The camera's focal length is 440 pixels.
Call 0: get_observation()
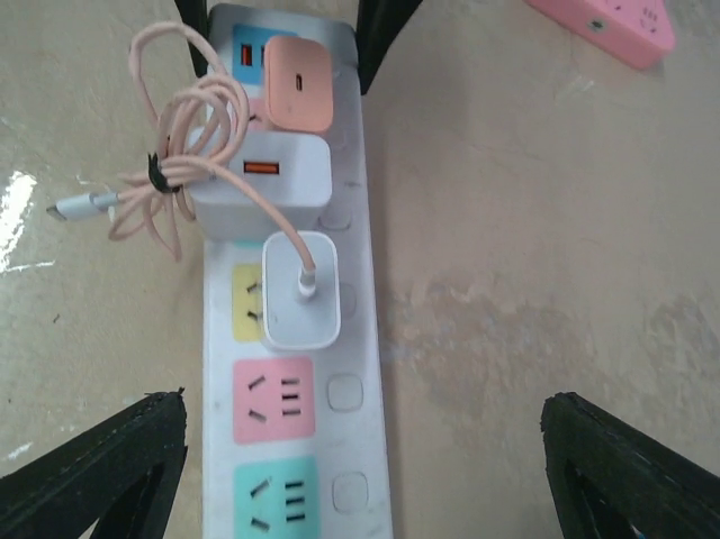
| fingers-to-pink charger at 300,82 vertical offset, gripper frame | 61 mm up |
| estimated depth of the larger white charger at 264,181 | 151 mm |
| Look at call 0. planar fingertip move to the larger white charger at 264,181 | 34 mm to the left, 32 mm up |
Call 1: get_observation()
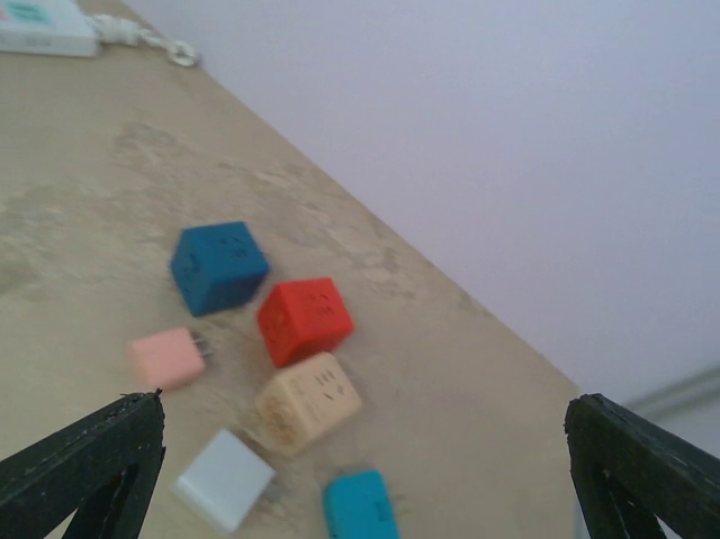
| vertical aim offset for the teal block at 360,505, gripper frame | 250 mm down |
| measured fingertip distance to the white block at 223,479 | 249 mm |
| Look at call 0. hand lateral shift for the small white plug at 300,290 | 22 mm to the left |
